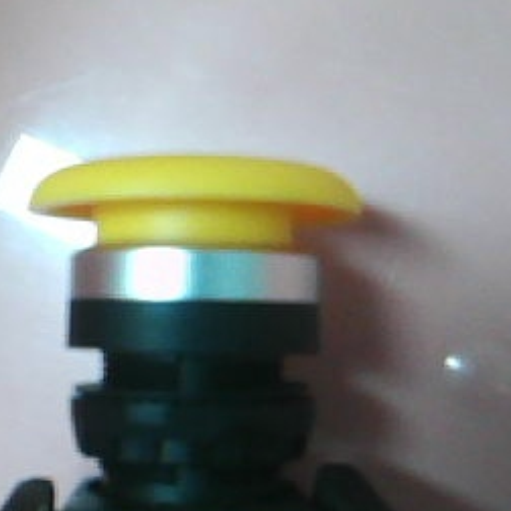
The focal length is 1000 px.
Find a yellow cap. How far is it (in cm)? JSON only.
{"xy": [193, 201], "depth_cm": 10.3}
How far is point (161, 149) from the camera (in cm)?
13.7
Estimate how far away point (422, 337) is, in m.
0.13
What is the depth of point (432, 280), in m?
0.13
